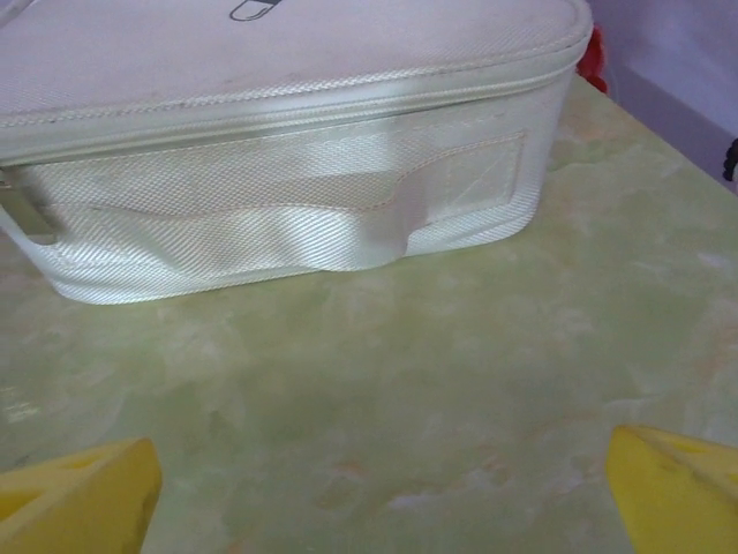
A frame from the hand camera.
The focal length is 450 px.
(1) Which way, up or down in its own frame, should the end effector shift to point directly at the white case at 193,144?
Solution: Up.
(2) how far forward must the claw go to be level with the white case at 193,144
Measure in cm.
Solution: Roughly 9.0 centimetres.
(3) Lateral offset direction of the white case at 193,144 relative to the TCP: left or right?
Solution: left
